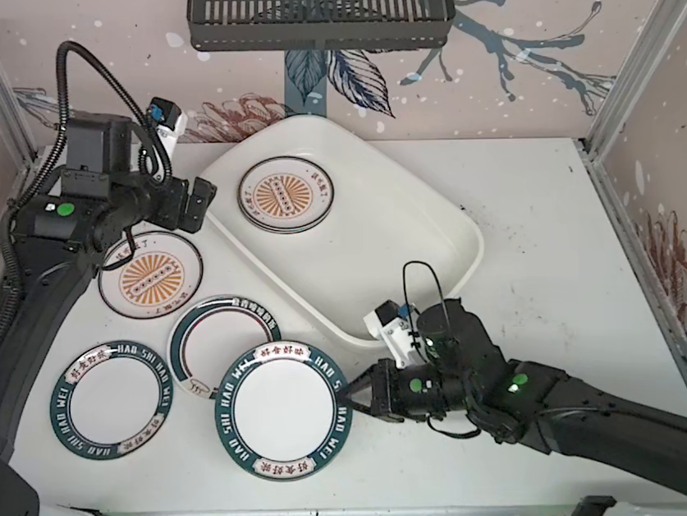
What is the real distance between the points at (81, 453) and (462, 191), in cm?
81.0
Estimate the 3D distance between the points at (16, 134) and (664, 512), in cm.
119.8
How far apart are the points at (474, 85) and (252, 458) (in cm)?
80.4
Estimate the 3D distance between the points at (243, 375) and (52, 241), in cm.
38.5
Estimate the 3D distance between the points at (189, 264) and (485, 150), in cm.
65.0
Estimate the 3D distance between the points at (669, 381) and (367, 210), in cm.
55.4
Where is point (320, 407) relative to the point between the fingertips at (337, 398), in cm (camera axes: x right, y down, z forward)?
-2.3, 1.1, -0.3
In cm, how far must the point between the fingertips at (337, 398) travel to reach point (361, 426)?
11.3
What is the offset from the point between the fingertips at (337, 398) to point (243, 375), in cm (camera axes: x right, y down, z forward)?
-12.7, -2.2, 2.8
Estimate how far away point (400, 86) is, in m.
1.177
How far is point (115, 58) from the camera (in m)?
1.123
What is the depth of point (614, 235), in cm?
109.6
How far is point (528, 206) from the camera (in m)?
1.131
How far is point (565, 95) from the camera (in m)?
1.186
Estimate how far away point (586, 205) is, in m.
1.149
